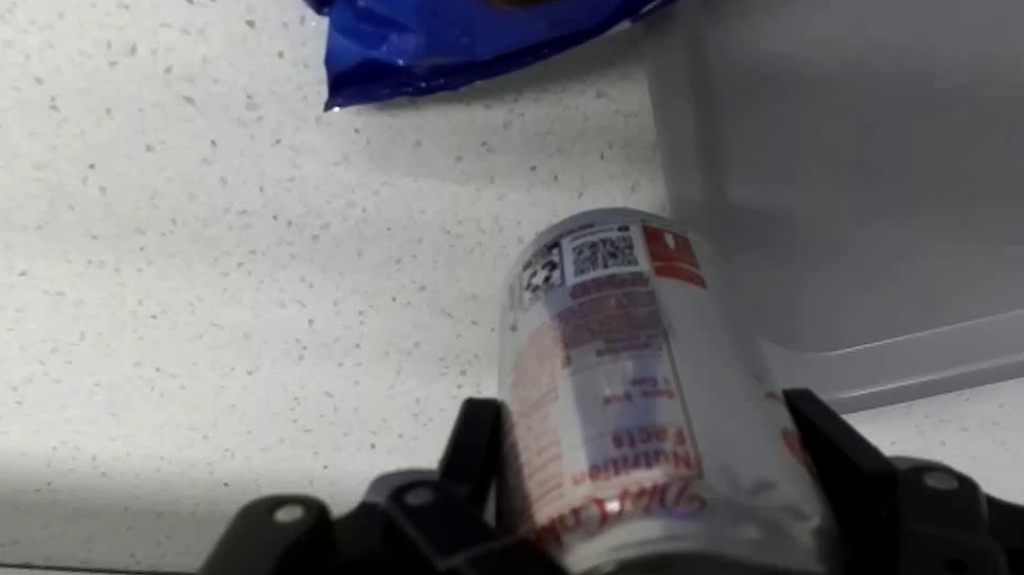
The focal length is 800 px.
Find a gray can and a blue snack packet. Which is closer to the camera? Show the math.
Gray can: pixel (662, 492), depth ~ 12.1 cm
Blue snack packet: pixel (440, 27), depth ~ 19.3 cm
Compare the depths: 12.1 < 19.3
Closer: gray can
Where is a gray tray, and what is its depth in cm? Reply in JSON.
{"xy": [919, 114], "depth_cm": 25.3}
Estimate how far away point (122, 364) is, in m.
0.31
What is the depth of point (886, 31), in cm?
23.6
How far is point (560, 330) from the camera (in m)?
0.16
